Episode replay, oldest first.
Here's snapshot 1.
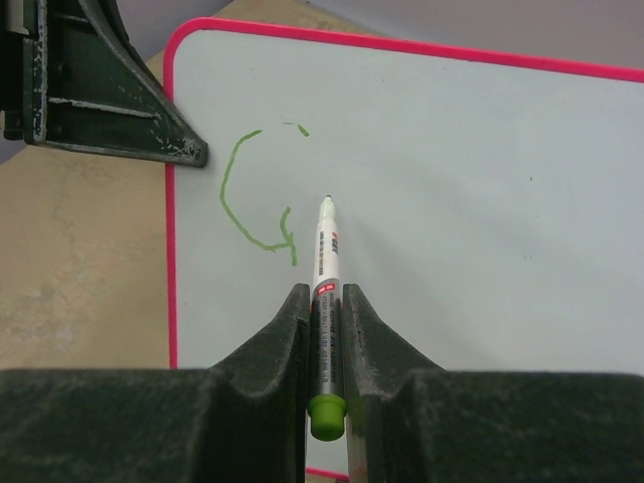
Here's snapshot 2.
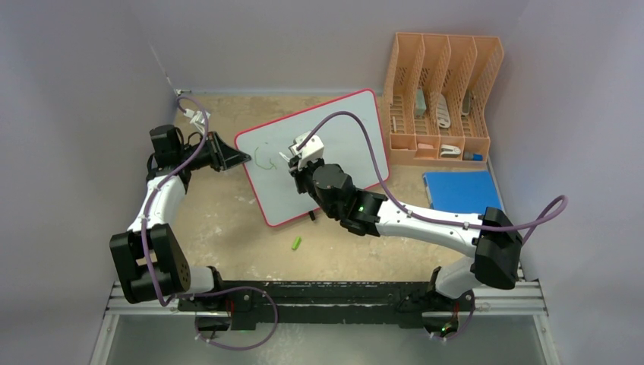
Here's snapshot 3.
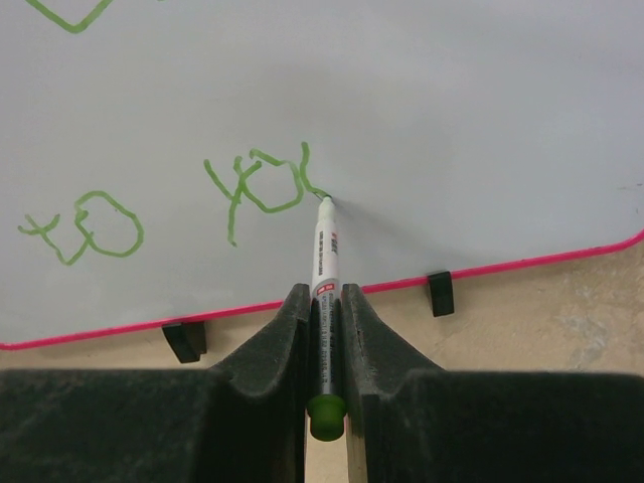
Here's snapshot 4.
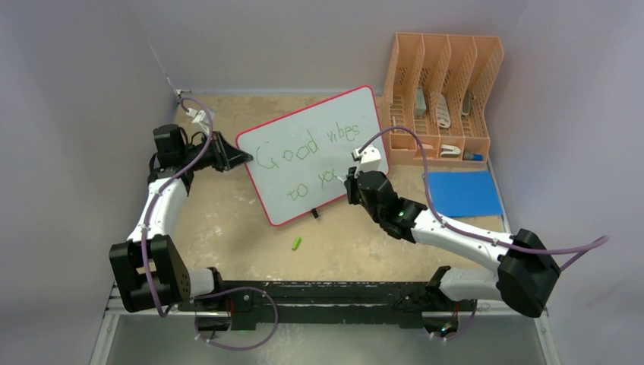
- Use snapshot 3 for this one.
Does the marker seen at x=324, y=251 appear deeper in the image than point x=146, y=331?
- no
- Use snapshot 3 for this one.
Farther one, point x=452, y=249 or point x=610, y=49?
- Point x=452, y=249 lies farther out.
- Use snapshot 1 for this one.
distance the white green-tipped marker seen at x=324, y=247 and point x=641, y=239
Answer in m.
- Straight line: 0.182 m.
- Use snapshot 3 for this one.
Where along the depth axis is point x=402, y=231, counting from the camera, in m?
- 0.232 m.
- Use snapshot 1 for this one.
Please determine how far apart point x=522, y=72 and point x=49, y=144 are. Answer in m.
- Just about 0.240 m.
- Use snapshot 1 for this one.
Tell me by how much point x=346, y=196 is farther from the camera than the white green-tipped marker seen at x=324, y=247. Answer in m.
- Looks like 0.075 m.
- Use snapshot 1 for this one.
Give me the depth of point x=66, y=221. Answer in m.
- It's roughly 0.475 m from the lens.
